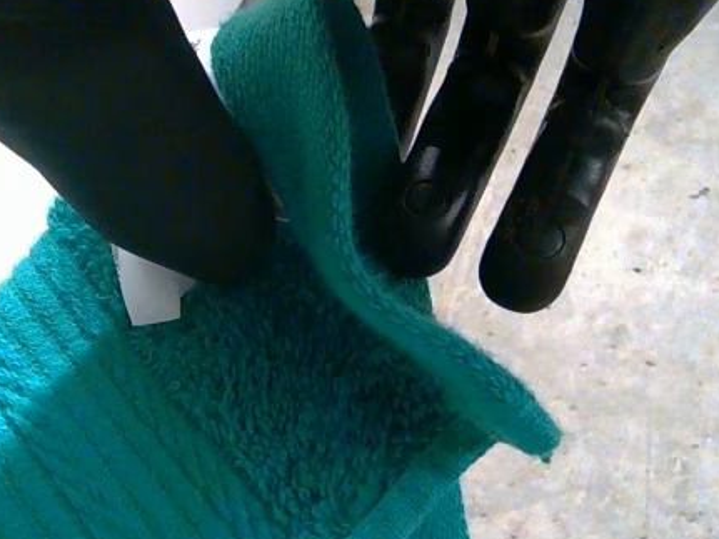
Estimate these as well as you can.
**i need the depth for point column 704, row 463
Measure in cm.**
67.5

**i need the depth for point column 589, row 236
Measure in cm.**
84.0

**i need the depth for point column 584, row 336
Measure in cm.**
77.5

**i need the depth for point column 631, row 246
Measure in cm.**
81.9

